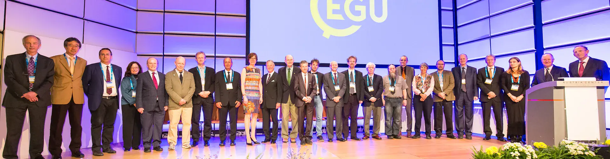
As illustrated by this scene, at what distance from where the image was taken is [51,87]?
12.7 feet

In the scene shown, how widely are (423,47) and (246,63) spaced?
3.60 m

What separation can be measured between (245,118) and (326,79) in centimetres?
140

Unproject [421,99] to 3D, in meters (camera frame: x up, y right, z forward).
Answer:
(-0.34, 1.99, 5.62)

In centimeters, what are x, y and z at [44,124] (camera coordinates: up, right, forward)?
(-52, -302, 383)

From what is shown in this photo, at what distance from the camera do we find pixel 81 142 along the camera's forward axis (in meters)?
4.48

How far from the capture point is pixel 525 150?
2.33 m

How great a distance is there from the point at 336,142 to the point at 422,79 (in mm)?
1936

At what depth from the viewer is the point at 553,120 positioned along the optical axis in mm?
3213

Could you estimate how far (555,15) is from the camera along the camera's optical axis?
5508 millimetres

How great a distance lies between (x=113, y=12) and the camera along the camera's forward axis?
18.9ft

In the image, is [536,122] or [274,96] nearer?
[536,122]

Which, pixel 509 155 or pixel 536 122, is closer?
pixel 509 155

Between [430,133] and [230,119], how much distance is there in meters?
3.73

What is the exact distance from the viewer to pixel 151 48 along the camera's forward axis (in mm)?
6090

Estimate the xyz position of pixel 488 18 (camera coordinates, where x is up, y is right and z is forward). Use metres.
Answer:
(1.23, 3.74, 6.71)

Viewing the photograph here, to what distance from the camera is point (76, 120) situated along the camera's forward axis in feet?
13.2

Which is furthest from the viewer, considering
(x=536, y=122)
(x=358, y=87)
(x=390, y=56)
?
(x=390, y=56)

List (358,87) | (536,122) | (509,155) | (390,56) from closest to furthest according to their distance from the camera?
(509,155)
(536,122)
(358,87)
(390,56)

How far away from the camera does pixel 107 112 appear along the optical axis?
14.1ft

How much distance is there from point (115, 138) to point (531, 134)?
5679 mm

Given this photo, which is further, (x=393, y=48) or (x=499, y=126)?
(x=393, y=48)

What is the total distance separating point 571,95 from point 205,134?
14.2 ft
